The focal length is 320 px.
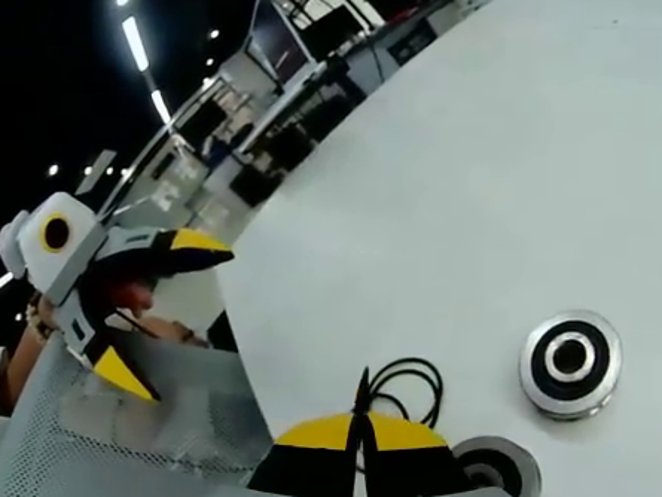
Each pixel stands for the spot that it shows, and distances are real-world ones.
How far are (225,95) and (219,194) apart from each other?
1523mm

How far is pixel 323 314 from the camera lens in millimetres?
237

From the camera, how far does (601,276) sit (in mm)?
105

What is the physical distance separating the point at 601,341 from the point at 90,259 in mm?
320

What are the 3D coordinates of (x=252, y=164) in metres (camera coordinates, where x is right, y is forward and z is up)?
(-0.895, 3.379, 0.941)

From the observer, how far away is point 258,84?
153.75 inches

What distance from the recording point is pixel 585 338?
8.2cm

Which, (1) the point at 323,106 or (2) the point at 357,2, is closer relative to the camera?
(1) the point at 323,106

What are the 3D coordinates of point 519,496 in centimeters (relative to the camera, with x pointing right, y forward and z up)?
(6.1, 6.6, -8.3)

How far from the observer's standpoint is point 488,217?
0.594ft

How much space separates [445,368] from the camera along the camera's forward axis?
0.139 metres

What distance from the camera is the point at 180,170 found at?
401.9cm

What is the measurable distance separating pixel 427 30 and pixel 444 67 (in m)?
1.737

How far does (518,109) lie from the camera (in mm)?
229

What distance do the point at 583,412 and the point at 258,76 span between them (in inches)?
184.49

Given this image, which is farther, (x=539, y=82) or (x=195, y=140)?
(x=195, y=140)

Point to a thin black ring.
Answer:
(360, 393)

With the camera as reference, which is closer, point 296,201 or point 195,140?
point 296,201
